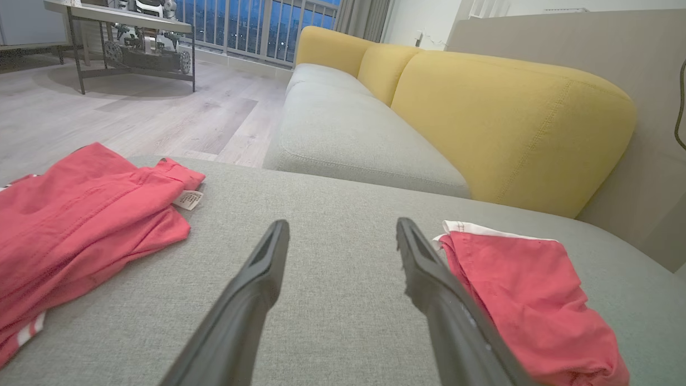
I'm wondering how far the garment near 533,294 is from the yellow backrest near 508,125. (in m) No need to be exact. Answer in a sentence.
=> That's roughly 0.61 m.
Can you tell if the garment near 533,294 is closer to the camera than the yellow backrest near 508,125?
=> yes
Pixel 441,14 and pixel 471,274: which one is nearer to the camera? Answer in a sentence.
=> Pixel 471,274 is closer to the camera.
How far is pixel 101,49 from where the picture was taken? (in m) No need to be exact. Answer in a sentence.
=> It's 2.26 m away.
Tell which is farther away: pixel 304,146 or pixel 249,220. Tell me briefly.
=> Pixel 304,146.
Relative to the camera, is pixel 145,99 nearer than pixel 242,60?
=> yes
